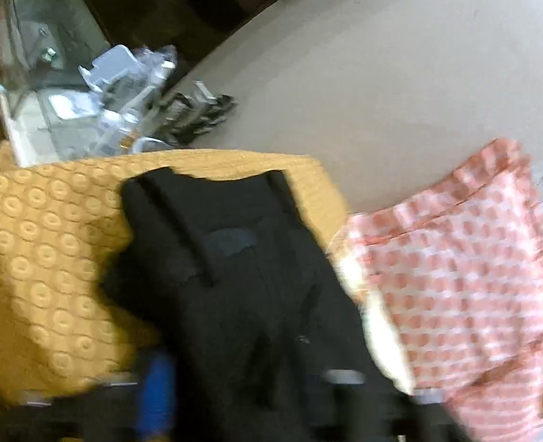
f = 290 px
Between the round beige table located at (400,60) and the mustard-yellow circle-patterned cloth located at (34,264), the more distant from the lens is the round beige table.
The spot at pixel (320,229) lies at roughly 40.2 cm from the camera.
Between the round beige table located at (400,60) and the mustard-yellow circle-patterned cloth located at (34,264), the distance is 71.5 cm.
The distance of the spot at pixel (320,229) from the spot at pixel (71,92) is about 60.7 cm.
